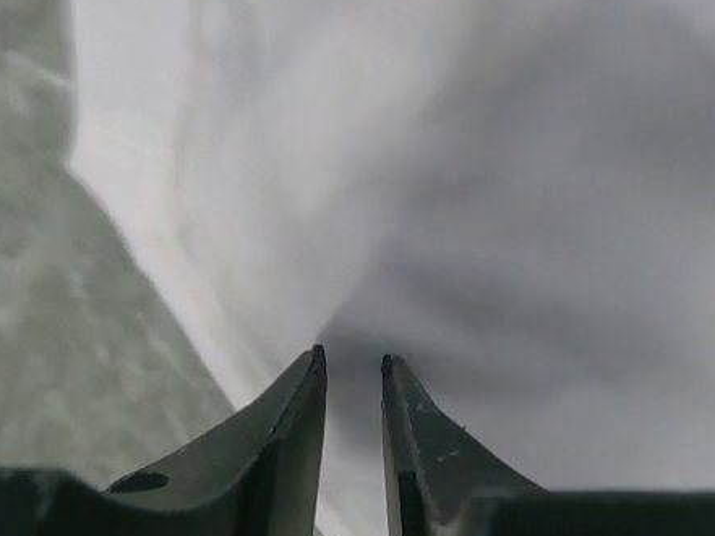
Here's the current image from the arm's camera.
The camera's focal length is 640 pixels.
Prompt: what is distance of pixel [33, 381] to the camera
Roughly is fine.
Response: Approximately 0.17m

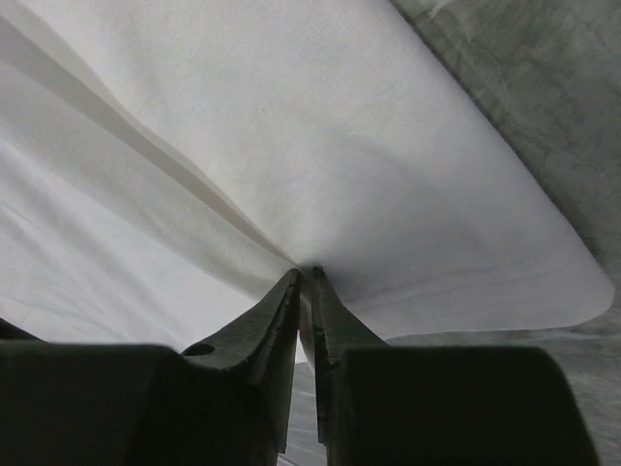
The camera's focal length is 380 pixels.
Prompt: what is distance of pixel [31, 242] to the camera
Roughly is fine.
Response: Approximately 0.21m

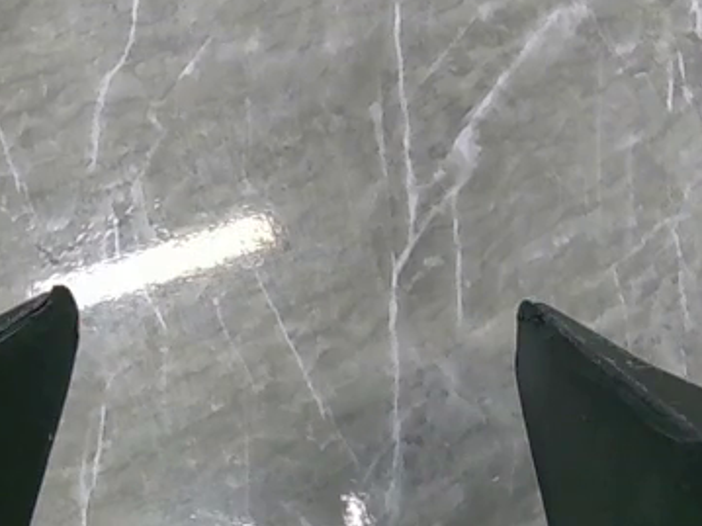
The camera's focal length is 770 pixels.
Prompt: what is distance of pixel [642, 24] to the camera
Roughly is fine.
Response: Approximately 0.36m

